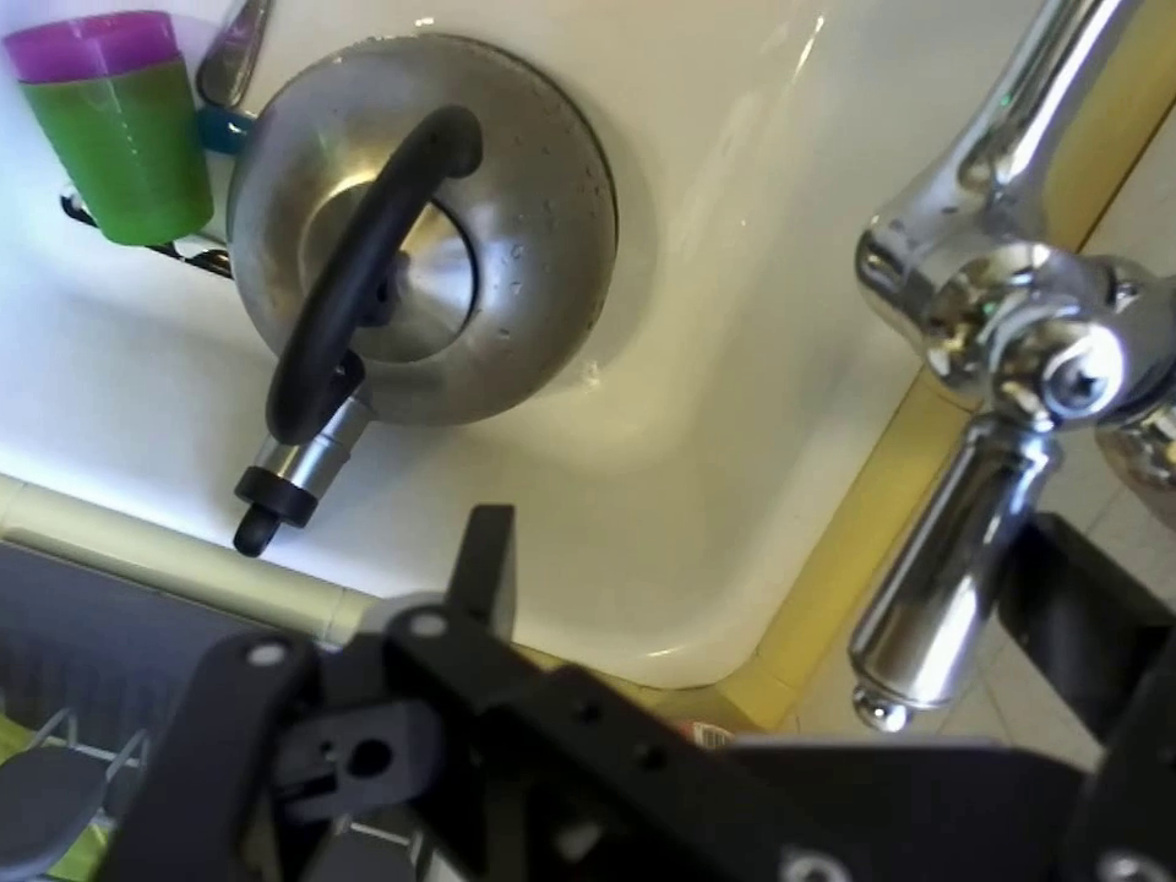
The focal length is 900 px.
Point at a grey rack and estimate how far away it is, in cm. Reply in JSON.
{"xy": [28, 613], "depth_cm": 38.6}
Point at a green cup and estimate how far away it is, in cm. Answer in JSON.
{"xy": [126, 154], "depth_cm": 44.1}
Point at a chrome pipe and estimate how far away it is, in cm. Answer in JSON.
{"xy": [1039, 110], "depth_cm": 17.6}
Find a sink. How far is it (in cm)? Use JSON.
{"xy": [707, 527], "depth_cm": 46.7}
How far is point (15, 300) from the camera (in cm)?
48.3
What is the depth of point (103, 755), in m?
0.368
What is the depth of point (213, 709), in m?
0.097
